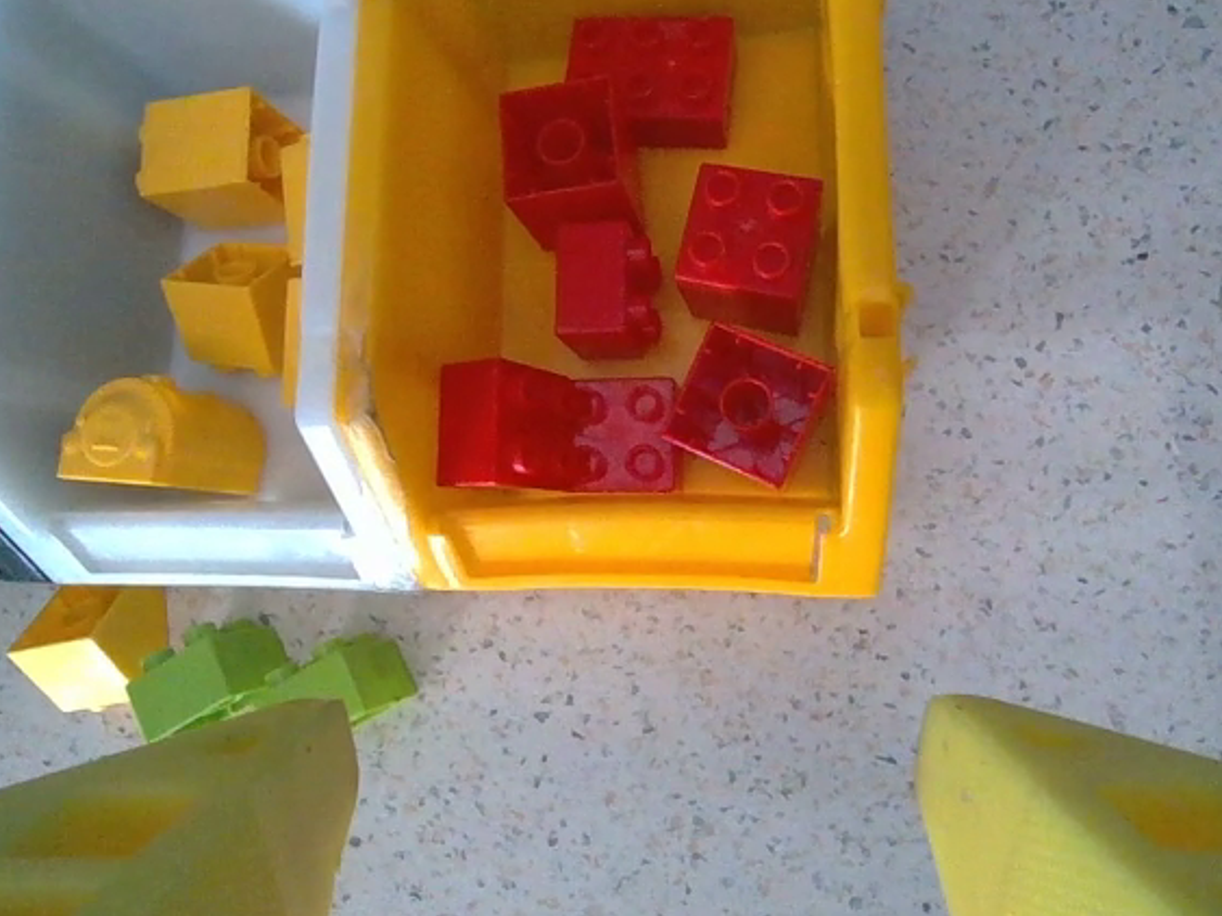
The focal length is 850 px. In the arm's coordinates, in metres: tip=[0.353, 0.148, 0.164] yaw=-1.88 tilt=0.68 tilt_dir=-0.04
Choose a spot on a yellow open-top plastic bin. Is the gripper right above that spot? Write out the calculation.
Yellow open-top plastic bin: pixel (641, 550)
Spot straight below the gripper: (747, 646)
Gap right in the image ≈ -0.022 m
Gap up in the image ≈ 0.026 m
Image right, in the arm's axes = (cos(yaw), sin(yaw)) = (cos(-1.88), sin(-1.88)) = (-0.304, -0.953)
Image up, in the arm's axes = (-sin(yaw), cos(yaw)) = (0.953, -0.304)
Move = gap right * image right + gap up * image up = -0.022 * (-0.304, -0.953) + 0.026 * (0.953, -0.304) = (0.031, 0.013) m
Target = tip + move = (0.353, 0.148) + (0.031, 0.013) = (0.384, 0.161) m
Distance to move = sqrt(0.031^2 + 0.013^2) = 0.034 m
Lined up (within 0.02 m)? 0.034 >= 0.02, so no
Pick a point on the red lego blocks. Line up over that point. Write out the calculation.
Red lego blocks: pixel (752, 244)
Spot straight below the gripper: (747, 646)
Gap right in the image ≈ 0.009 m
Gap up in the image ≈ 0.100 m
Image right, in the arm's axes = (cos(yaw), sin(yaw)) = (cos(-1.88), sin(-1.88)) = (-0.304, -0.953)
Image up, in the arm's axes = (-sin(yaw), cos(yaw)) = (0.953, -0.304)
Move = gap right * image right + gap up * image up = 0.009 * (-0.304, -0.953) + 0.100 * (0.953, -0.304) = (0.093, -0.039) m
Target = tip + move = (0.353, 0.148) + (0.093, -0.039) = (0.446, 0.109) m
Distance to move = sqrt(0.093^2 + (-0.039)^2) = 0.101 m
Lined up already (within 0.02 m)? 0.101 >= 0.02, so no
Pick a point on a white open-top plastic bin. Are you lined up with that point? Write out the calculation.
White open-top plastic bin: pixel (35, 222)
Spot straight below the gripper: (747, 646)
Gap right in the image ≈ -0.190 m
Gap up in the image ≈ 0.120 m
Image right, in the arm's axes = (cos(yaw), sin(yaw)) = (cos(-1.88), sin(-1.88)) = (-0.304, -0.953)
Image up, in the arm's axes = (-sin(yaw), cos(yaw)) = (0.953, -0.304)
Move = gap right * image right + gap up * image up = -0.190 * (-0.304, -0.953) + 0.120 * (0.953, -0.304) = (0.172, 0.145) m
Target = tip + move = (0.353, 0.148) + (0.172, 0.145) = (0.525, 0.293) m
Distance to move = sqrt(0.172^2 + 0.145^2) = 0.225 m
Lined up (within 0.02 m)? 0.225 >= 0.02, so no
